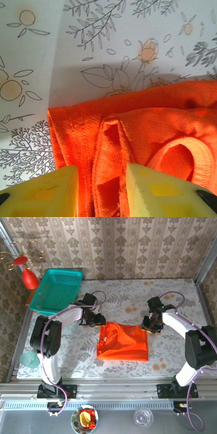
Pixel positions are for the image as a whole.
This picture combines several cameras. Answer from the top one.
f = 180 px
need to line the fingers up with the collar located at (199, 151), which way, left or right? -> Right.
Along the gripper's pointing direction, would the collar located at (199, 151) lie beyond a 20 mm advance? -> Yes.
